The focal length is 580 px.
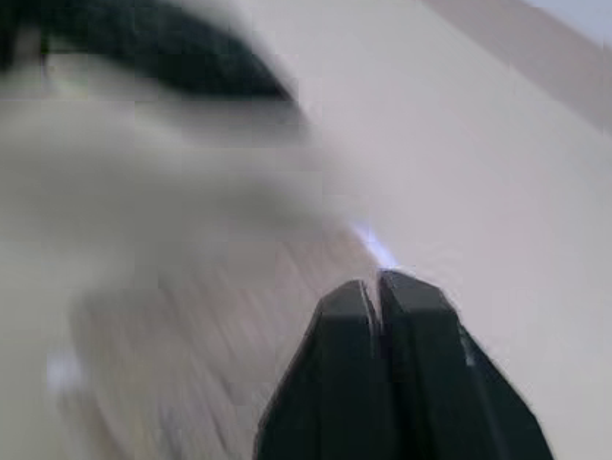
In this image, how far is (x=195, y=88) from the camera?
0.512 ft

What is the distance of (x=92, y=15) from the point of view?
0.481 ft

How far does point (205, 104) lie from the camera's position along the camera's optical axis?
6.24 inches

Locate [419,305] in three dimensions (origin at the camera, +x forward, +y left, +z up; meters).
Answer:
(0.077, -0.015, -0.010)

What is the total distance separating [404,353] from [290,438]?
0.057ft

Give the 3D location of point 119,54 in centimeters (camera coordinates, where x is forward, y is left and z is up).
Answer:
(15.0, 4.7, 4.4)

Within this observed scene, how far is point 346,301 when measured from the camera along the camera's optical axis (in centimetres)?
8.3

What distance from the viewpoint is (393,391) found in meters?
0.07

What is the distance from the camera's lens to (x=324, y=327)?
7.5cm

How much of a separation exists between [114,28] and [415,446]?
0.422 ft

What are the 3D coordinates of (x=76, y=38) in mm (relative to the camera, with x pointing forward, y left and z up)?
(147, 57, 48)

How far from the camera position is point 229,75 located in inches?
6.16

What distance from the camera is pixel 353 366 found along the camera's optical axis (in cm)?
6.8

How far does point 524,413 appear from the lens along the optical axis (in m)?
0.06
